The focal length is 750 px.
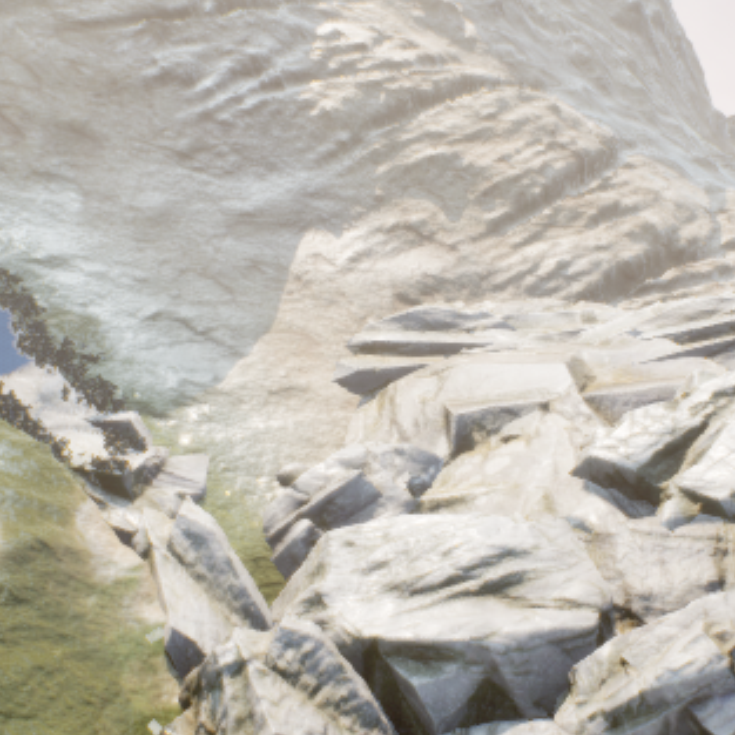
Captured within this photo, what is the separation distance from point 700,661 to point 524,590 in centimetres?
409

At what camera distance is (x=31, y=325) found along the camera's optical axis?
2205 centimetres

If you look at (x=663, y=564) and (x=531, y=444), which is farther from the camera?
(x=531, y=444)

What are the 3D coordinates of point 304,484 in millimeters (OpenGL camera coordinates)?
(-1617, -3095, -20307)

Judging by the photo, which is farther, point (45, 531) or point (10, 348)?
point (10, 348)

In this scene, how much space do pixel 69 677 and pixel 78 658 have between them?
470 millimetres

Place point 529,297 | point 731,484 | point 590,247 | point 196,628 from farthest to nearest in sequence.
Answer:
point 590,247, point 529,297, point 731,484, point 196,628

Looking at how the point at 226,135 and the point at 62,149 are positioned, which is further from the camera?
the point at 226,135

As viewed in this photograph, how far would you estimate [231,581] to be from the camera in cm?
1659

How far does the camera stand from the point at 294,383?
25.2m

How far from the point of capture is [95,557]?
50.7 ft

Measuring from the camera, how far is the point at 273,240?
31530 mm

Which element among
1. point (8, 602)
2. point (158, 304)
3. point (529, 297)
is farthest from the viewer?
point (529, 297)

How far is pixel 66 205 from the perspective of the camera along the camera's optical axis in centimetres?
2812

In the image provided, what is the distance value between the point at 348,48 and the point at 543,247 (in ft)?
58.6

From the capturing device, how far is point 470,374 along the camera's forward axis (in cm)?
2496

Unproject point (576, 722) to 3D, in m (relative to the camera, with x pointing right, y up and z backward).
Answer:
(3.51, -5.86, -12.46)

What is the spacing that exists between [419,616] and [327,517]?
217 inches

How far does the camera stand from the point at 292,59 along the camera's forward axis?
132ft

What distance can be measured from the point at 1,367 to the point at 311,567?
9.91 meters

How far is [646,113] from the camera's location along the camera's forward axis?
6539 centimetres

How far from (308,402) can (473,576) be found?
10743mm

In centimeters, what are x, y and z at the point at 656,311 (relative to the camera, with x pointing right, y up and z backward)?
(1123, 222, -2833)
